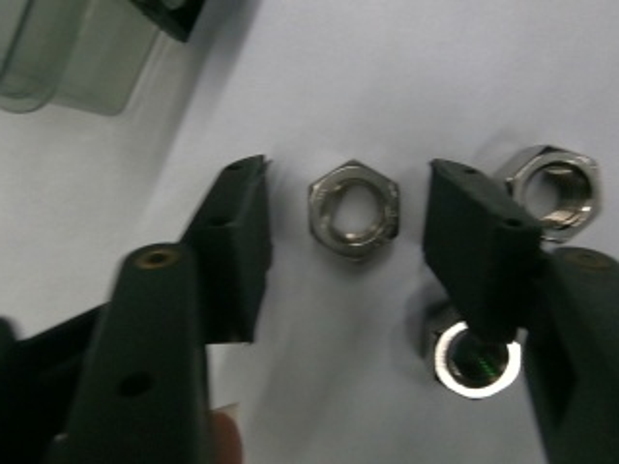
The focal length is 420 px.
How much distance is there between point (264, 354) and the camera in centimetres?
11.3

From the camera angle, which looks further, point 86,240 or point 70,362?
point 86,240

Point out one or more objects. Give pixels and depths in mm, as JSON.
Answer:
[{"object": "hex nut", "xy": [353, 207], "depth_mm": 107}]

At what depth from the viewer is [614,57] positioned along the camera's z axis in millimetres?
98

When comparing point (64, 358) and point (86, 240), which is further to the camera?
point (86, 240)

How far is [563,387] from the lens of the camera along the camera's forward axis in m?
0.06

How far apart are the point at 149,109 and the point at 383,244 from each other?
0.223 ft

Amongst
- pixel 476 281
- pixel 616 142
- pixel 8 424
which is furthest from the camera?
pixel 616 142

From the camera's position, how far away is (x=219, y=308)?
0.08 metres

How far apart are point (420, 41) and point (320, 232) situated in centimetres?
5.3

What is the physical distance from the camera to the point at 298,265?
0.11 m

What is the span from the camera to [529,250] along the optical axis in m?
0.07

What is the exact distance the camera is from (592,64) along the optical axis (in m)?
0.10

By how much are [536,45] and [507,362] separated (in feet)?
0.25

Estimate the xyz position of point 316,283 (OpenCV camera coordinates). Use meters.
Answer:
(0.002, 0.013, 0.109)

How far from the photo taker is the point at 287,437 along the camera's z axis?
0.377ft

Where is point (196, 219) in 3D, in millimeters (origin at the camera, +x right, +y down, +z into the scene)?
(-21, -2, 77)

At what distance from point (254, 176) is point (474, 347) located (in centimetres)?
6.7
